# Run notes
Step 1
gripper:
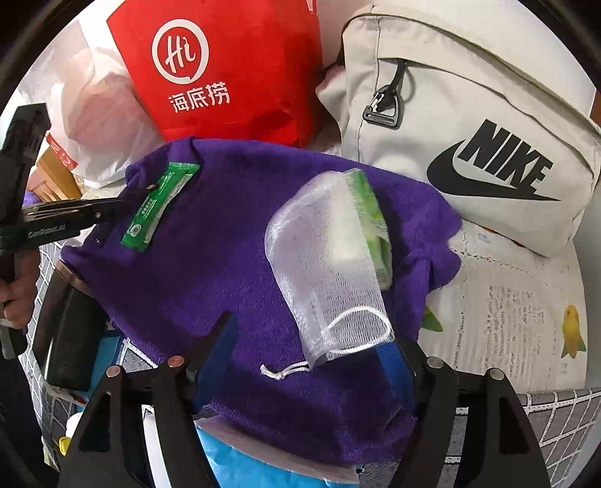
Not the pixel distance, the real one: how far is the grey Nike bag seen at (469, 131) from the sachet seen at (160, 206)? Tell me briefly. About 31.2 centimeters apart.
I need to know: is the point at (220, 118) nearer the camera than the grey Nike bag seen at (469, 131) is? no
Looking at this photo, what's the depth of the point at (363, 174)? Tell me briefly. 14.8 centimeters.
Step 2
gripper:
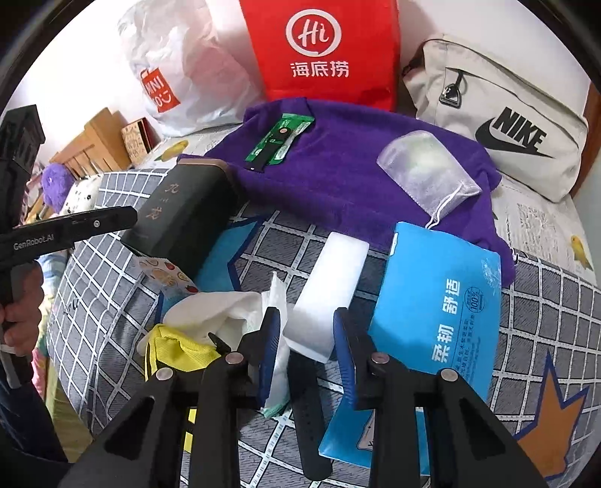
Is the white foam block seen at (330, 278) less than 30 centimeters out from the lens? yes
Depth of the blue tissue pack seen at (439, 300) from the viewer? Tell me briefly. The camera is 11.6 centimeters from the blue tissue pack seen at (439, 300).
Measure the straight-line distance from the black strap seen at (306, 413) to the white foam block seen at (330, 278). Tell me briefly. Approximately 10.1 centimeters.
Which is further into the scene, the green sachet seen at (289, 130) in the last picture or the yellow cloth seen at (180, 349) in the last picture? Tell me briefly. The green sachet is the more distant one.
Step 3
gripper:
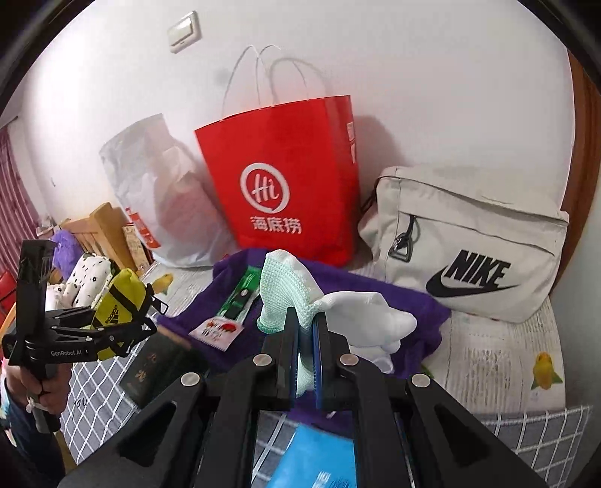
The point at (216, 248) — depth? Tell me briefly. Approximately 45.3 centimeters.
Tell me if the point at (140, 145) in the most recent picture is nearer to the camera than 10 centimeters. no
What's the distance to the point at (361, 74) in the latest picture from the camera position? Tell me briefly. The camera is 28.2 centimeters from the point at (361, 74) in the latest picture.
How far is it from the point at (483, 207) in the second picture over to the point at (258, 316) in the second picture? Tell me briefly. They're about 23.1 centimeters apart.
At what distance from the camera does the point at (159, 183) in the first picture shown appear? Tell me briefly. The point at (159, 183) in the first picture shown sits about 24.4 centimeters away.
